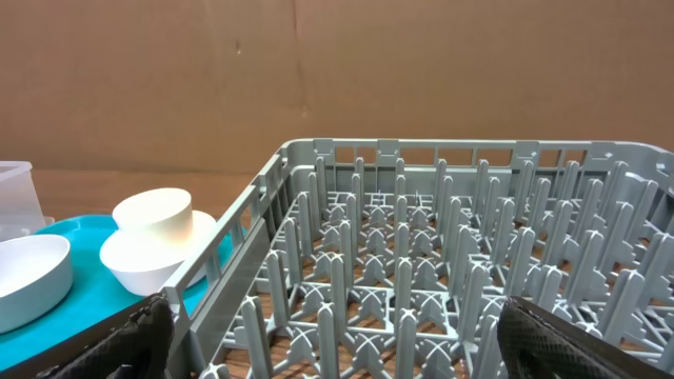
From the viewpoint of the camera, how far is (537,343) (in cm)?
7.7

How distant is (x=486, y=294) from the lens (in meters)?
0.339

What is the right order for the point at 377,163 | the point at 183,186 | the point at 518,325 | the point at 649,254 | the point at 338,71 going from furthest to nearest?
the point at 183,186, the point at 338,71, the point at 377,163, the point at 649,254, the point at 518,325

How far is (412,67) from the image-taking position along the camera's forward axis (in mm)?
543

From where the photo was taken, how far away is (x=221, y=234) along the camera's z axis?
0.297 metres

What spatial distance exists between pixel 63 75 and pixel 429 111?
27.02 inches

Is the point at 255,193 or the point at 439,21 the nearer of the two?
the point at 255,193

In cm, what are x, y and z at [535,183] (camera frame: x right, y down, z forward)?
(25.9, -0.6, 43.6)

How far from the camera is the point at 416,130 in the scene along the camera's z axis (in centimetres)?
58.3

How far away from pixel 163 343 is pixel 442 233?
37.4cm

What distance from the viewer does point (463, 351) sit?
27.4cm

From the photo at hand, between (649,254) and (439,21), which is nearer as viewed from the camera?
(649,254)

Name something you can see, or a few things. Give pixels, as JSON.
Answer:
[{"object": "bowl", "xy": [25, 276]}, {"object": "grey rack", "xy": [442, 275]}]

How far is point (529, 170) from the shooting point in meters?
0.425

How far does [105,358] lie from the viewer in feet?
0.225

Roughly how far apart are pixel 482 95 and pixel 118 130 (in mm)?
682

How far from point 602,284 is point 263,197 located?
0.354 m

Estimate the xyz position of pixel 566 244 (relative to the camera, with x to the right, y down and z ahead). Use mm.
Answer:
(253, 62, 369)
